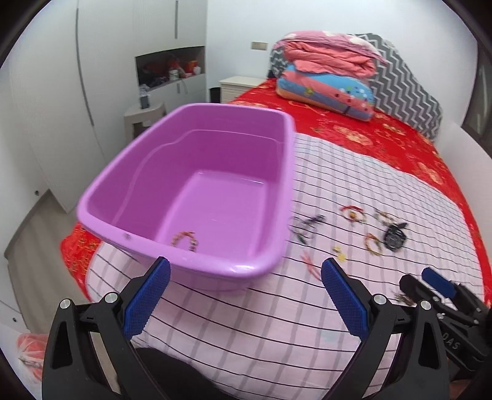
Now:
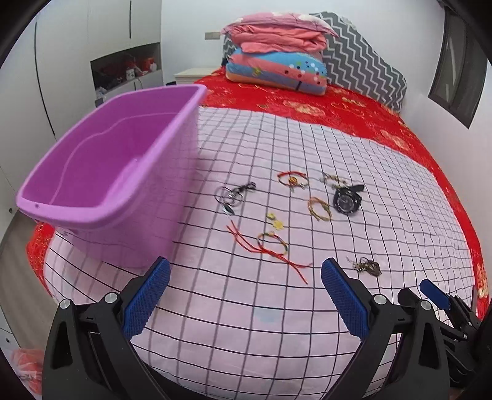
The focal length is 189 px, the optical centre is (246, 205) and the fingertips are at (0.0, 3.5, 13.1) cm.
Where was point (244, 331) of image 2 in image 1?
[311, 350]
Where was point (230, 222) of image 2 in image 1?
[303, 253]
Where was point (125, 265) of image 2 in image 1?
[199, 287]
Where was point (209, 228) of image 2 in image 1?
[286, 257]
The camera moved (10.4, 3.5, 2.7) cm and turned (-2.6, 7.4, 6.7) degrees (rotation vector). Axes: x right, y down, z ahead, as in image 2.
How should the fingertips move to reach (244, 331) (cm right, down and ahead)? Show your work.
Match in image 1: (311, 350)
Lens distortion: too large to triangulate
Estimated depth ≈ 22.4 cm
Right of the camera ≈ -0.3 cm
Down from the camera ≈ 17.8 cm
Offset = (right, down, depth) − fingertips = (-0.3, 17.8, 22.4) − (0.0, 3.5, 13.1) = (-0.3, 14.3, 9.3) cm
Between the fingers? no
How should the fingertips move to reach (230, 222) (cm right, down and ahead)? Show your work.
Match in image 1: (303, 253)
Lens distortion: too large to triangulate
Estimated depth ≈ 33.7 cm
Right of the camera = (x − centre x) × depth ÷ focal length = (230 − 246) × 33.7 ÷ 189 = -2.9 cm
Down from the camera = (y − centre y) × depth ÷ focal length = (222 − 205) × 33.7 ÷ 189 = 3.0 cm
Offset = (right, down, depth) − fingertips = (-2.9, 3.0, 33.7) − (0.0, 3.5, 13.1) = (-2.9, -0.5, 20.6) cm
Between the fingers? no
